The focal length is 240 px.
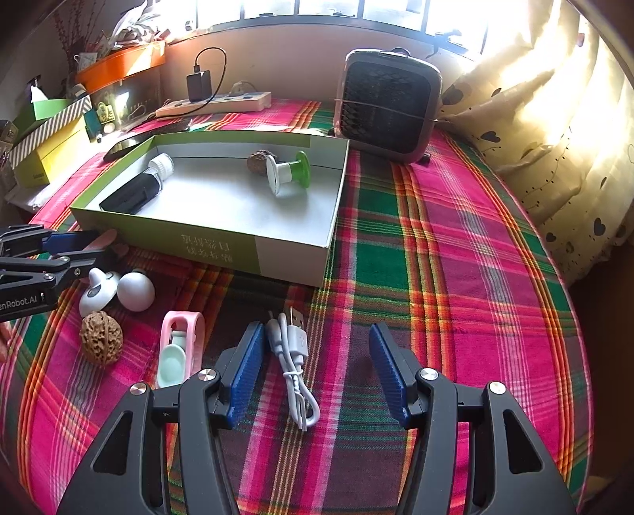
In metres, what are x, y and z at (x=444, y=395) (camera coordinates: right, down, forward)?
(0.042, 0.042, 0.063)

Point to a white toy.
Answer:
(99, 291)

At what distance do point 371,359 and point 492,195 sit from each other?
29.1 centimetres

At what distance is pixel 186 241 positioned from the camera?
13.3 cm

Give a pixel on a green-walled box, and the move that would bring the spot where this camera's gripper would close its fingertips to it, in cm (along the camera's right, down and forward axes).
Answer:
(293,254), offset (-1.2, -4.2, -0.5)

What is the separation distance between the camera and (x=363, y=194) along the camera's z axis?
21.5 centimetres

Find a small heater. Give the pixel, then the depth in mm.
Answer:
(390,103), 210 mm

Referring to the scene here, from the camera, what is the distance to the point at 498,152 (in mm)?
386

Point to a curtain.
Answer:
(555, 119)

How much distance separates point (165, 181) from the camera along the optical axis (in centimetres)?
21.4

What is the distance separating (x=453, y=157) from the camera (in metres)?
0.32

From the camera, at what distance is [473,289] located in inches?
6.06

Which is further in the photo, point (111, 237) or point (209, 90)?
point (209, 90)

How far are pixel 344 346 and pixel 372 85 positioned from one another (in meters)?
0.25

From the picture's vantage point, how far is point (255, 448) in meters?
0.09

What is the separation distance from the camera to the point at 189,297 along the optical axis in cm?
13.6

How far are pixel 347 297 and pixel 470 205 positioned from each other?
7.70 inches

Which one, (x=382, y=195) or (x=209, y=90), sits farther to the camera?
(x=209, y=90)

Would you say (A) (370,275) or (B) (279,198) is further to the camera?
(B) (279,198)

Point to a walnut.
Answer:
(101,337)

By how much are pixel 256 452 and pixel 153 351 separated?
79 mm

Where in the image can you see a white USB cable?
(295, 365)

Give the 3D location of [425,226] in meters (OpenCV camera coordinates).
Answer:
(0.095, -0.034, 0.194)
